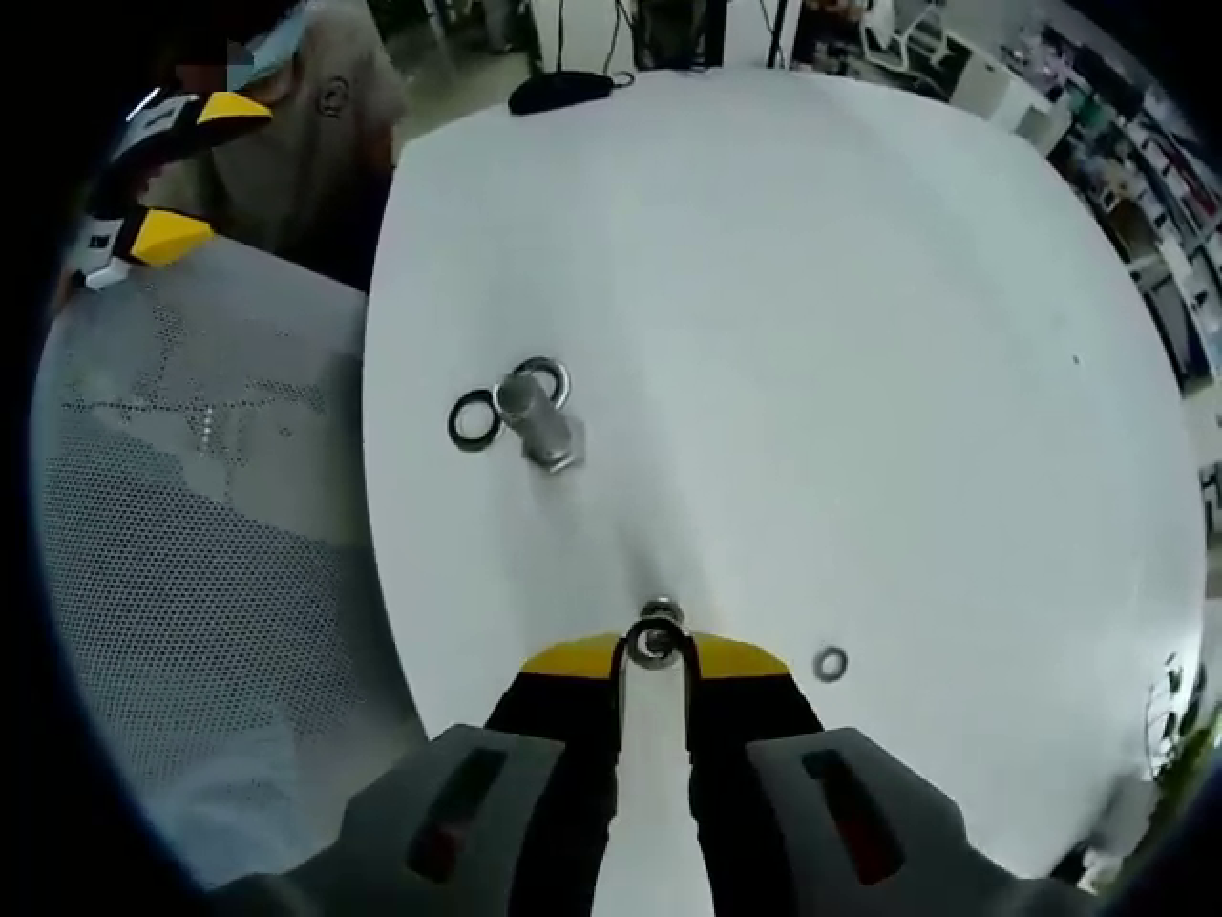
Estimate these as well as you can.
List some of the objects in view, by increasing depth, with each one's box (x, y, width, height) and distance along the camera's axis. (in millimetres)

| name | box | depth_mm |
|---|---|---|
| silver metal bolt | [626, 596, 58, 75] | 117 |
| silver metal bolt | [493, 374, 91, 100] | 174 |

